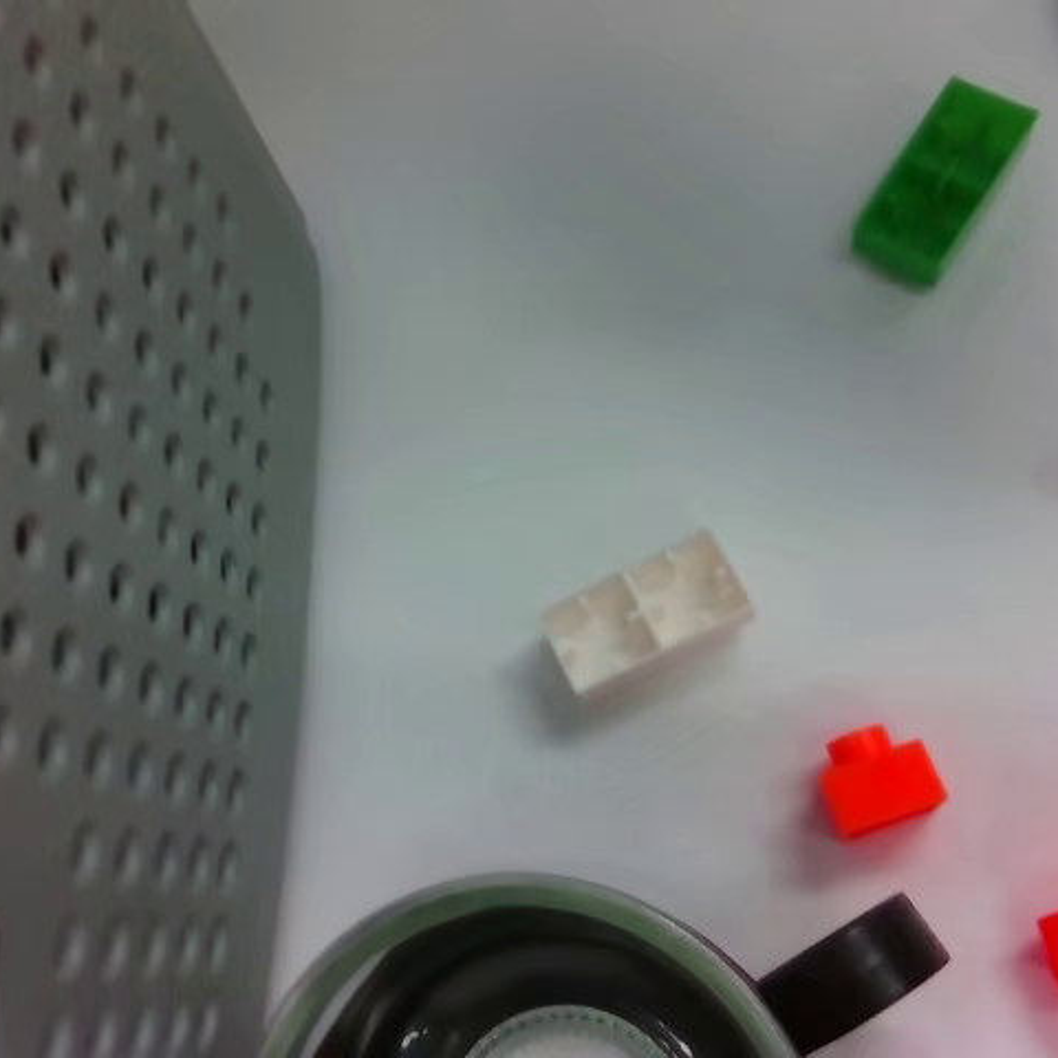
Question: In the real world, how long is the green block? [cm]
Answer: 3.3 centimeters

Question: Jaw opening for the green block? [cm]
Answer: 1.6 centimeters

